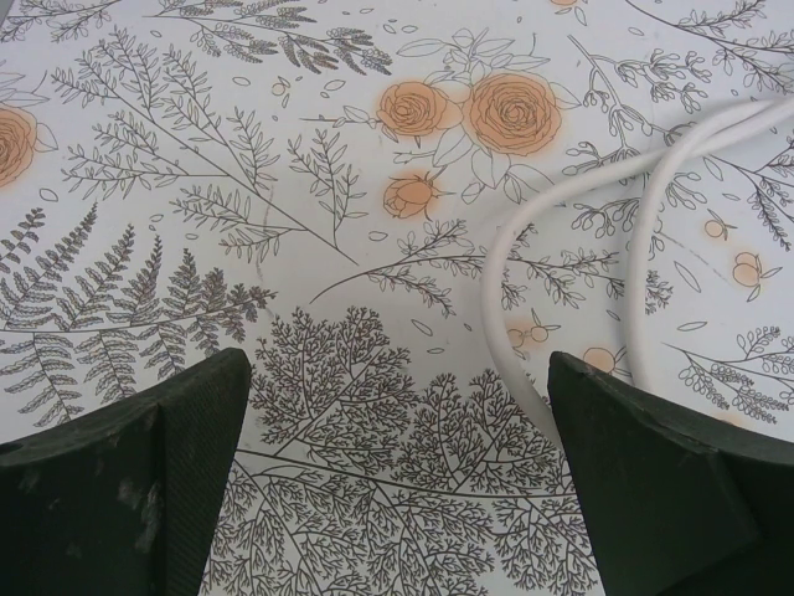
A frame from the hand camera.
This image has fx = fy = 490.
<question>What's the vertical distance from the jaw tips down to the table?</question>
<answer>Approx. 2.5 cm</answer>
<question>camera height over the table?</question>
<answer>Approx. 17.4 cm</answer>
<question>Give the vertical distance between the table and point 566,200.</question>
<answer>Approx. 0.0 cm</answer>
